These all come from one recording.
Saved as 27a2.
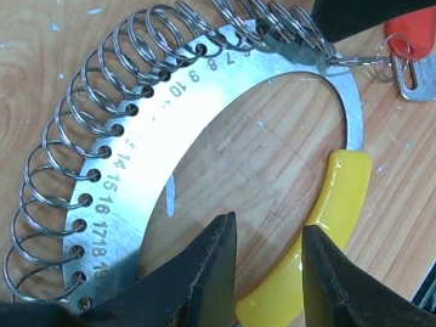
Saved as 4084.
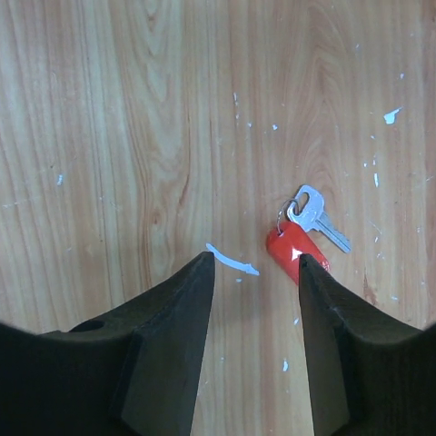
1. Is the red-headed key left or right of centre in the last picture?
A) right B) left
A
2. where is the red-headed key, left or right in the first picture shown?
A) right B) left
A
